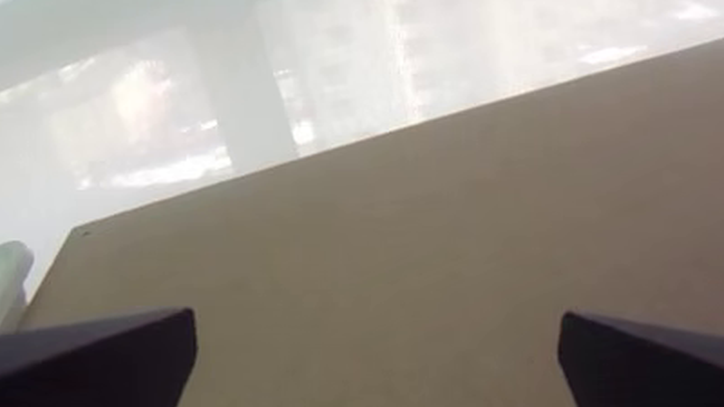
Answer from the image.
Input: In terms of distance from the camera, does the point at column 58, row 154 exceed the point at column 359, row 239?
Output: Yep
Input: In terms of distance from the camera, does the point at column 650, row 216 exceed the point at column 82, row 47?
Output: Nope
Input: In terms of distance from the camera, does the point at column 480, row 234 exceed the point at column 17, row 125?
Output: Nope
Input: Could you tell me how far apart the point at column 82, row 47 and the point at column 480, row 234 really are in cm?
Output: 58.5 centimetres
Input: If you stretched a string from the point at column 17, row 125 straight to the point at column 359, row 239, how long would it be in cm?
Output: 59.2 centimetres
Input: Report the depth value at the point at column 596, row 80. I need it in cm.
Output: 47.6 centimetres
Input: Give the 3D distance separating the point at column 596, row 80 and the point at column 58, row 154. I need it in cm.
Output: 64.9 centimetres
